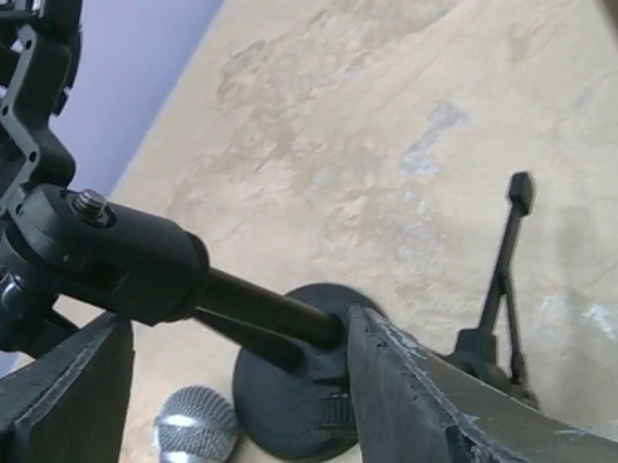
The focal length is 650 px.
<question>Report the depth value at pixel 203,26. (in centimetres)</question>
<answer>77.5 cm</answer>
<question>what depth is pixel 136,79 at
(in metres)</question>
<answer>0.725 m</answer>
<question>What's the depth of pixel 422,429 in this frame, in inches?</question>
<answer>3.6 in</answer>
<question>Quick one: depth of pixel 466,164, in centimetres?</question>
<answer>40.4 cm</answer>
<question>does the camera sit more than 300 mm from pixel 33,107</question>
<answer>no</answer>
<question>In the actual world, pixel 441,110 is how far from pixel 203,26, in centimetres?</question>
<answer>43.3 cm</answer>
